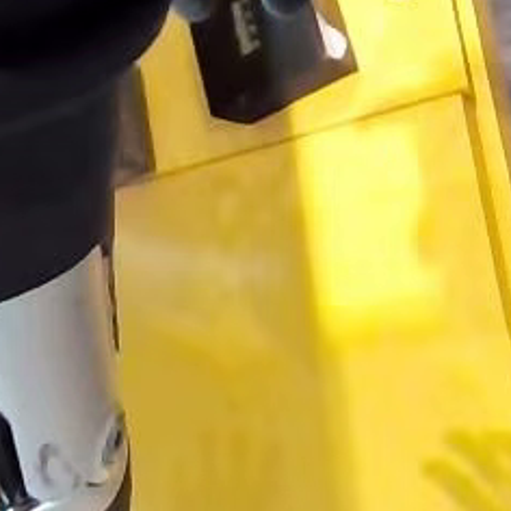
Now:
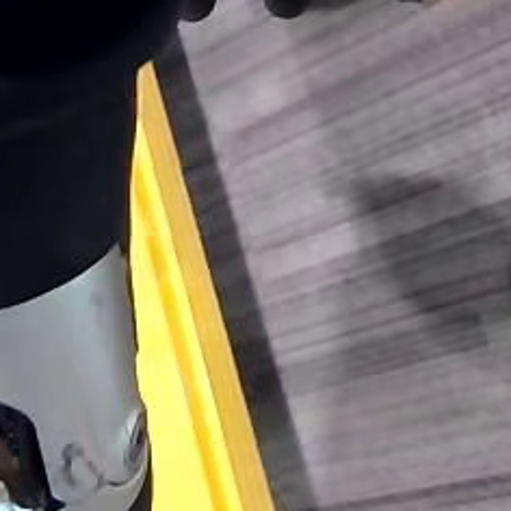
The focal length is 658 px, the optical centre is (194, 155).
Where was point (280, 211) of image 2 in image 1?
out of view
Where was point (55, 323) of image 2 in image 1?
on the gripper
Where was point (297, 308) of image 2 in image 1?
out of view
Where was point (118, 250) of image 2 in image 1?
on the gripper
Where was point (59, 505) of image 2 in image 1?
on the gripper
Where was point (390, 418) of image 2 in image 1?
out of view
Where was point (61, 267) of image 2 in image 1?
on the gripper
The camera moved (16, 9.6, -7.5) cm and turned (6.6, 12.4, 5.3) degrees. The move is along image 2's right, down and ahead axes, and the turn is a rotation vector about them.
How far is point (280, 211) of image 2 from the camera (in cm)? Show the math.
Match in image 1: out of view, so can't triangulate
Depth ≈ 66.4 cm
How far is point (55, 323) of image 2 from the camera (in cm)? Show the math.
Match in image 1: it moves with the camera, so can't triangulate
Depth ≈ 6.1 cm
